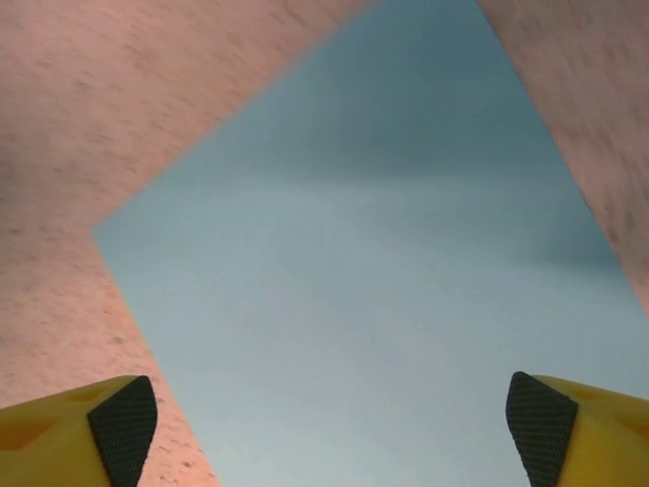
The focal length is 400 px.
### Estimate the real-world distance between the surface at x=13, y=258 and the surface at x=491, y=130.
About 26.3 cm.

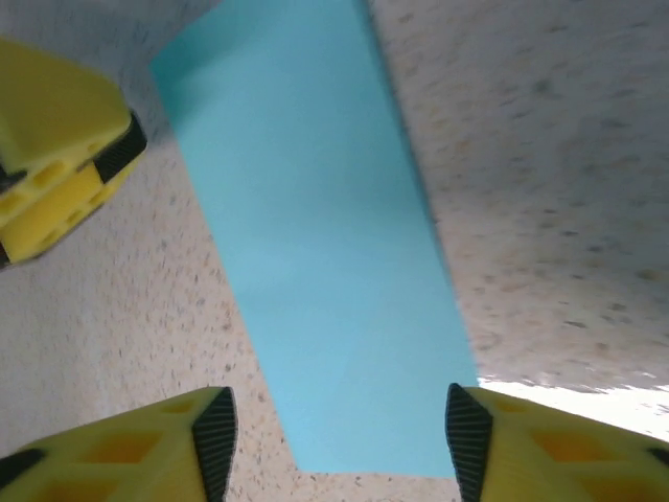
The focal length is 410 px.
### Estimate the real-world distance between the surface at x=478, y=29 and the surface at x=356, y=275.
About 9.0 cm.

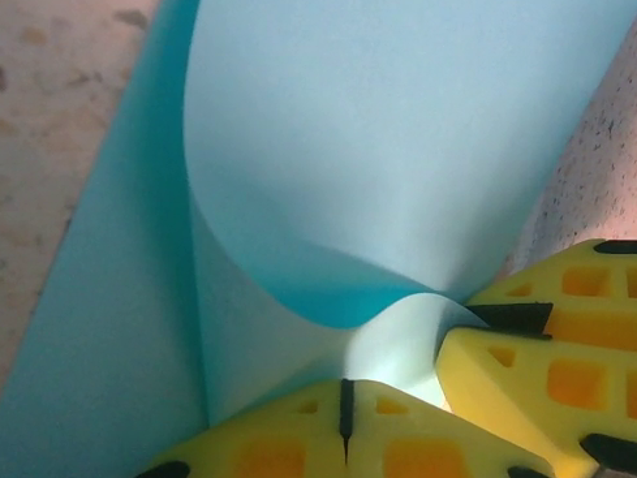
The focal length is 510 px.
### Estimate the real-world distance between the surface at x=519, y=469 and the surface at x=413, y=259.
About 4.3 cm.

